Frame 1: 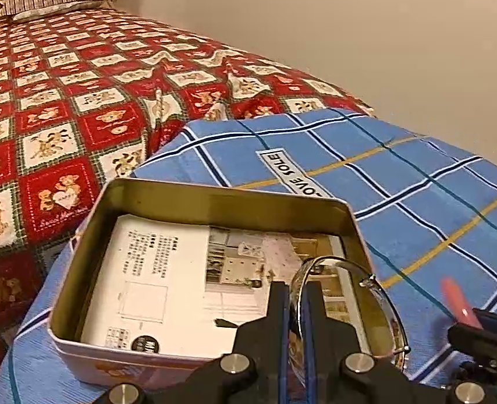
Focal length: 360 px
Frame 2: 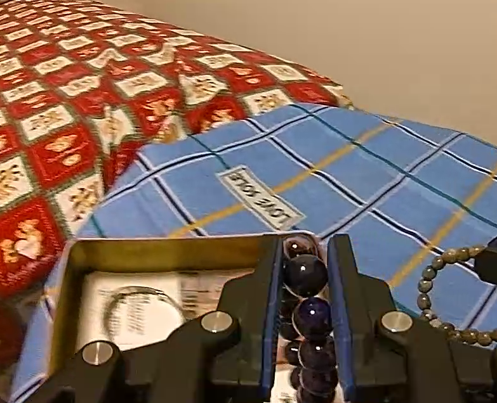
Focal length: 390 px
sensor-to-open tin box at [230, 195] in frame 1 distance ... 283 millimetres.
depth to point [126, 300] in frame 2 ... 296 millimetres.
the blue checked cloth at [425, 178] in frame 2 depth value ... 414 millimetres.
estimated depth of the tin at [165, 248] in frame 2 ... 301 millimetres.
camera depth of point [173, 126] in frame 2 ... 496 millimetres.
